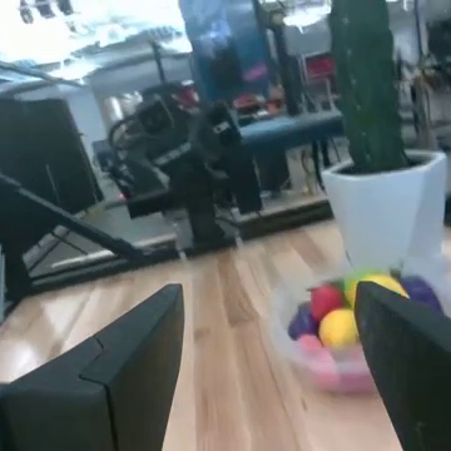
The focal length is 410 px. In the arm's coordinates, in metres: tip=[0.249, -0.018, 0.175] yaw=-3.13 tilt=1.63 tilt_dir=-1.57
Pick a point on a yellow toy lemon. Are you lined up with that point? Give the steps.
Yellow toy lemon: pixel (337, 325)
Spot straight below the gripper: below the image
Gap right in the image ≈ 0.056 m
Gap up in the image ≈ 0.221 m
Image right, in the arm's axes = (cos(yaw), sin(yaw)) = (cos(-3.13), sin(-3.13)) = (-1.000, -0.012)
Image up, in the arm's axes = (-sin(yaw), cos(yaw)) = (0.012, -1.000)
Move = gap right × image right + gap up × image up = 0.056 × (-1.000, -0.012) + 0.221 × (0.012, -1.000) = (-0.053, -0.222) m
New position = tip + move = (0.249, -0.018) + (-0.053, -0.222) = (0.196, -0.240) m
Distance to move = √((-0.053)² + (-0.222)²) = 0.228 m
Lined up (within 0.02 m)? 0.228 ≥ 0.02, so no
